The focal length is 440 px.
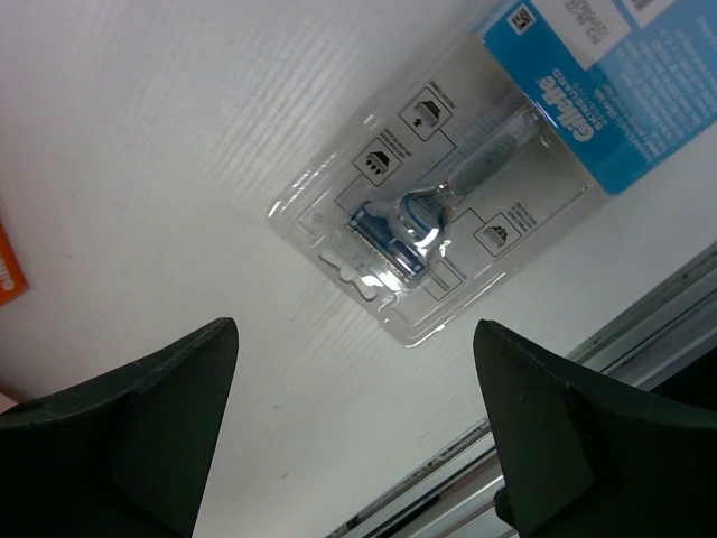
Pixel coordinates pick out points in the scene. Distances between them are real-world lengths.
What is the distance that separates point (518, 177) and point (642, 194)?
2.12 inches

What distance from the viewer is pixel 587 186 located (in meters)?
0.189

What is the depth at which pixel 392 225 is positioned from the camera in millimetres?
192

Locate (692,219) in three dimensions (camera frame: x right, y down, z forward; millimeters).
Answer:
(147, -21, 190)

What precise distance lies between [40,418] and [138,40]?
17.2 centimetres

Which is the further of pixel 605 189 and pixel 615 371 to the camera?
pixel 615 371

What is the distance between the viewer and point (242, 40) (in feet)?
0.587

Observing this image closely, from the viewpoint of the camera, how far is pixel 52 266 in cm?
23.4

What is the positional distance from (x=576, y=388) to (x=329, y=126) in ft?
0.477

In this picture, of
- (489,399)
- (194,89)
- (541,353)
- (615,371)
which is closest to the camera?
(541,353)

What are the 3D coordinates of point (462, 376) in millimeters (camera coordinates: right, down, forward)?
(57, 58, 237)

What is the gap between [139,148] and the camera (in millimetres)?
202

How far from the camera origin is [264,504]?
0.298 metres

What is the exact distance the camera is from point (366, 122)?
18.7 cm

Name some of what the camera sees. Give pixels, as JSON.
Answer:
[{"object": "clear blister pack", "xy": [437, 213]}]

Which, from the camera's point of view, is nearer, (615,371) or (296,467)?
(615,371)

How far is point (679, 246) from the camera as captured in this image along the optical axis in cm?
19.5

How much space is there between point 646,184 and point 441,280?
0.317 feet
